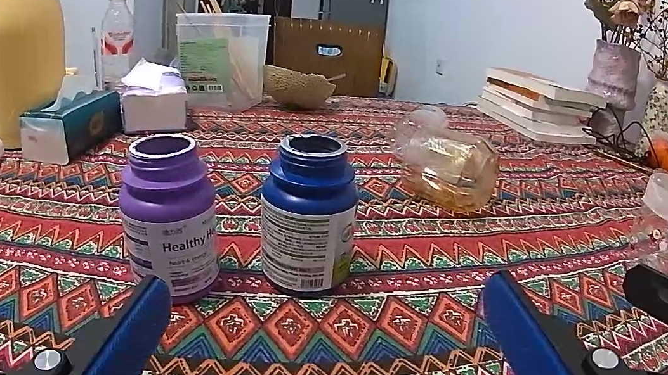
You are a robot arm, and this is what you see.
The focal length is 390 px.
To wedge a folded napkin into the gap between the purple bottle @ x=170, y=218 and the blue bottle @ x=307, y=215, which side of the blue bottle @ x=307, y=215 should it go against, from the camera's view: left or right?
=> Left
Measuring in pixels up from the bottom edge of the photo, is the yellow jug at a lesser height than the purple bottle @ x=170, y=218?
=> No
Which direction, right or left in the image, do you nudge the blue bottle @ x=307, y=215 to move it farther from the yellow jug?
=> Right
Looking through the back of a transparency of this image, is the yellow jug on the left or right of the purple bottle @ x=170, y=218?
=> Right
